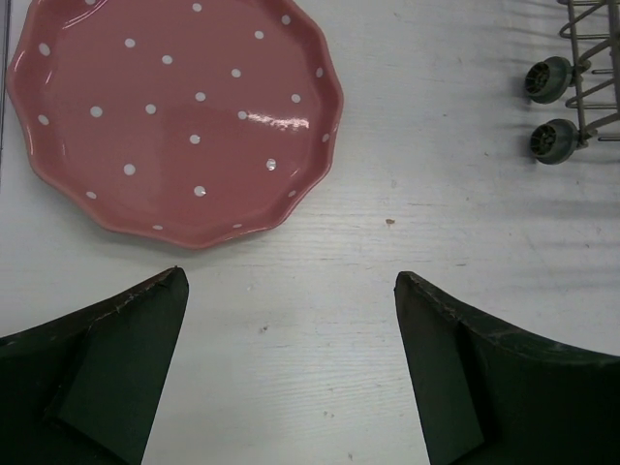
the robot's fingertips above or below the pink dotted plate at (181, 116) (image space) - below
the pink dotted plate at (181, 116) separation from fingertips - 150mm
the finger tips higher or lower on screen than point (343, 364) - higher
